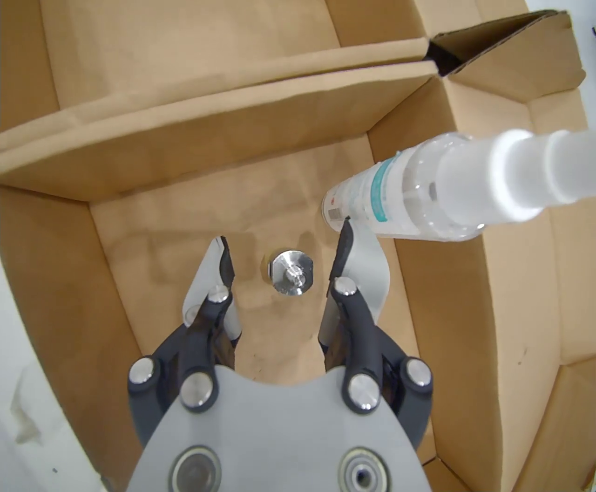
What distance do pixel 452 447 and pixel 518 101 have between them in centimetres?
31.3

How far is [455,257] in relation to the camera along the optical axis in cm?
13.3

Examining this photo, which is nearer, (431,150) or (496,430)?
(431,150)

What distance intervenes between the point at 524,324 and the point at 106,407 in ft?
0.88

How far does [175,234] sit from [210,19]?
153 mm

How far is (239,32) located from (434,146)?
16.1cm

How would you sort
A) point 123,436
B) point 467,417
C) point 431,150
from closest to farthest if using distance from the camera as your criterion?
point 431,150 < point 123,436 < point 467,417

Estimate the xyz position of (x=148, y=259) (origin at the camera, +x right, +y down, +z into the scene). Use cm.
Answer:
(-9.3, 1.4, 14.8)

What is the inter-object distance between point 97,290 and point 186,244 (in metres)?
0.06

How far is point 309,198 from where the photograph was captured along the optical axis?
0.17 metres

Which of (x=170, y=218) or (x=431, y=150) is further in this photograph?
(x=170, y=218)

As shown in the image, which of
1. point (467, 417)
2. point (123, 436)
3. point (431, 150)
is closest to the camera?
point (431, 150)

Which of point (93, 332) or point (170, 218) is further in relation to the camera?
point (170, 218)

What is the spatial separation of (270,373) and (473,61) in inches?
8.98

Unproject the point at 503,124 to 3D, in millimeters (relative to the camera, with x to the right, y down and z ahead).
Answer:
(156, -83, 147)

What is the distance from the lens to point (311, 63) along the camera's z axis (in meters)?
0.10

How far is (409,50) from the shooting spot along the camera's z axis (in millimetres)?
103

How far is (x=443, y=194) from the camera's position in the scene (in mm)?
68

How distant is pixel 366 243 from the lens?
102 millimetres

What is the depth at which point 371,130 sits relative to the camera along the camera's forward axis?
0.540 ft

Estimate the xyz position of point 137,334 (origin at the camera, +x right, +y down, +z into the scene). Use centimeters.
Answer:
(-10.3, 6.5, 14.8)

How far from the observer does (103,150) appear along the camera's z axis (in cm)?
9.1

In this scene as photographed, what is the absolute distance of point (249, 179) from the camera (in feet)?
0.52
